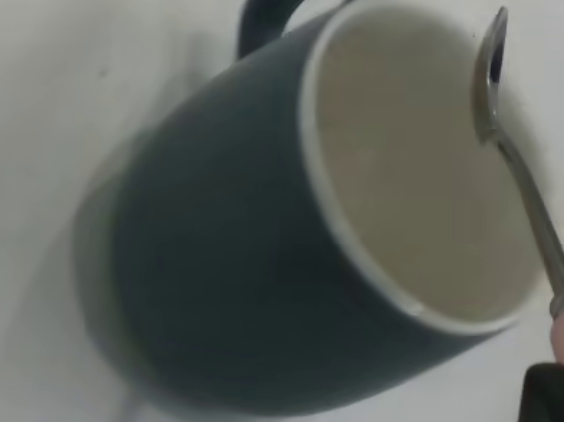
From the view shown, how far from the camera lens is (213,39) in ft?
0.961

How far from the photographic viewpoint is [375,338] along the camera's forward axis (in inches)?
7.45

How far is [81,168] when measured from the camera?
9.76 inches

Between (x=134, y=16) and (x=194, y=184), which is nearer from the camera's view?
(x=194, y=184)

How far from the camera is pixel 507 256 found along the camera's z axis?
20.2 centimetres

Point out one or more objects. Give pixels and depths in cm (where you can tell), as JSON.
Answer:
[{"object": "spoon", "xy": [543, 227]}, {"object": "grey cup", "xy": [241, 249], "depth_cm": 19.3}]

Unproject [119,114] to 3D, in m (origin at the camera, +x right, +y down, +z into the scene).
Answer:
(-0.048, -0.029, 0.261)

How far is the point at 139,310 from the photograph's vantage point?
0.740 ft

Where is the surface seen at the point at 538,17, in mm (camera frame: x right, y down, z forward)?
(121, -91, 420)

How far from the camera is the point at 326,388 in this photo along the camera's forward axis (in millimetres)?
210

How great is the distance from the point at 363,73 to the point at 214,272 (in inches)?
2.35

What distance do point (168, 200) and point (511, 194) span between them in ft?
0.266

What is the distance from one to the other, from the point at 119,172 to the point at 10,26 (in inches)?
2.00

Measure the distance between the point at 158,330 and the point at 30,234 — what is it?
0.044m

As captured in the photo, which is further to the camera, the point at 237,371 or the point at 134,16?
the point at 134,16

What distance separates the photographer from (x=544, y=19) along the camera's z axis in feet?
1.386

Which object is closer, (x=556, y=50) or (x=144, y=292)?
(x=144, y=292)

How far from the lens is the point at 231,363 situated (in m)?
0.212
